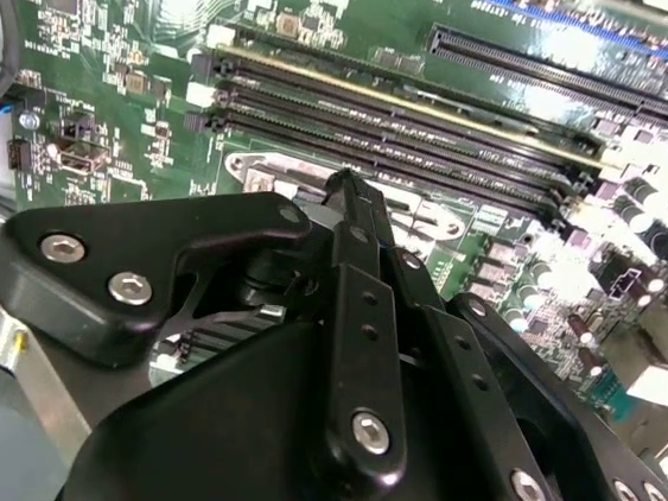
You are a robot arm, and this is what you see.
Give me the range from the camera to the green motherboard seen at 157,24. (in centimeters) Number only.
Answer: 17
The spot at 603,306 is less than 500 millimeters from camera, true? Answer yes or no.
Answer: Yes.
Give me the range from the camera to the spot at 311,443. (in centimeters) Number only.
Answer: 7
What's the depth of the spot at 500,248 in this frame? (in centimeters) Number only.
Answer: 20
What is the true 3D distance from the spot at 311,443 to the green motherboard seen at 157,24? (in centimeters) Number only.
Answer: 16
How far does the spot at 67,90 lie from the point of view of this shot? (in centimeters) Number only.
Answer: 18
